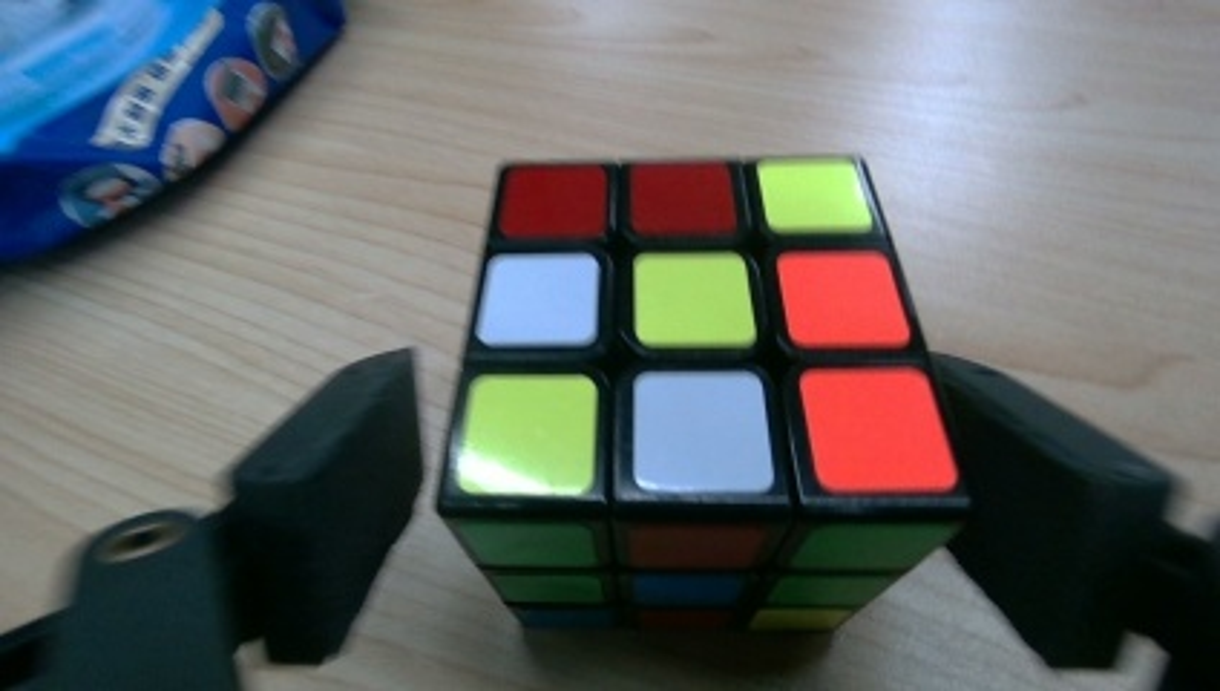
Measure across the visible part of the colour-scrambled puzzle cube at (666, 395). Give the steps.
Physical size: about 5.0 cm
Opposite edges: (456, 400), (939, 390)
Apparent size = sqrt((939 - 456)^2 + (400 - 390)^2) = 483 px
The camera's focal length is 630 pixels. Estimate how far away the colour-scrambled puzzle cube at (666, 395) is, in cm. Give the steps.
Depth = focal length * physical size / apparent size = 630 * 5.0 / 483 = 6.5 cm
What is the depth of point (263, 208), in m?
0.180
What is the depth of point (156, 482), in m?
0.131
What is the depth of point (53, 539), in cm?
12.5
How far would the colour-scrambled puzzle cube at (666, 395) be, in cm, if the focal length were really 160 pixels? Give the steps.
Depth = focal length * physical size / apparent size = 160 * 5.0 / 483 = 1.7 cm
